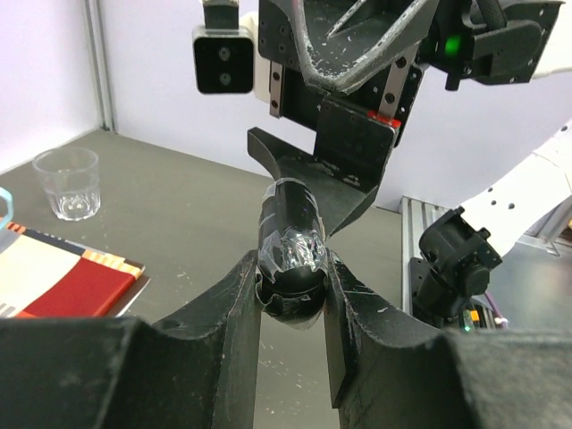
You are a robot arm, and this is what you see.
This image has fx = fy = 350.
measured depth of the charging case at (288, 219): 12 cm
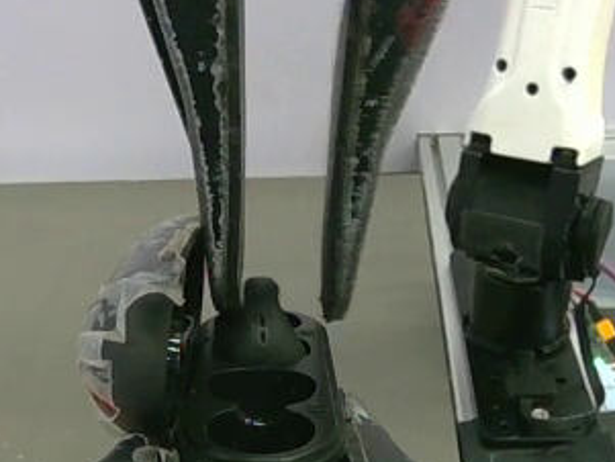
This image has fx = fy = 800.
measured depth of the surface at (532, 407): 48 cm
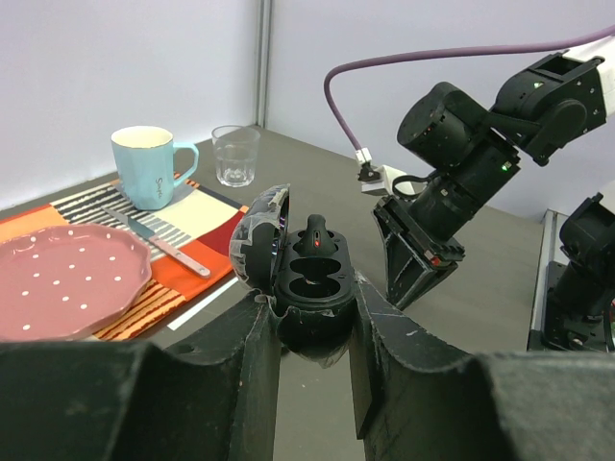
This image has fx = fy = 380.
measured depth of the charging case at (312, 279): 13 cm
